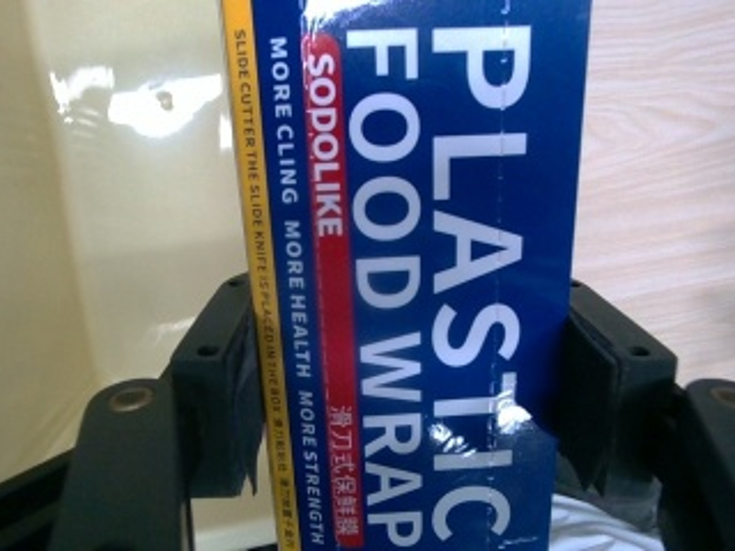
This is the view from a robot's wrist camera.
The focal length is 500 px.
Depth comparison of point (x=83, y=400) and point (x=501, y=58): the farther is point (x=83, y=400).
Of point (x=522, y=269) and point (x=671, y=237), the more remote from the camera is point (x=671, y=237).
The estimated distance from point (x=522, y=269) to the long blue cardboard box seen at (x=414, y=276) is 0.7 inches.
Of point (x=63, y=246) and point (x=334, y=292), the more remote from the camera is point (x=63, y=246).
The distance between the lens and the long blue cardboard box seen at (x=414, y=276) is 3.2 inches.
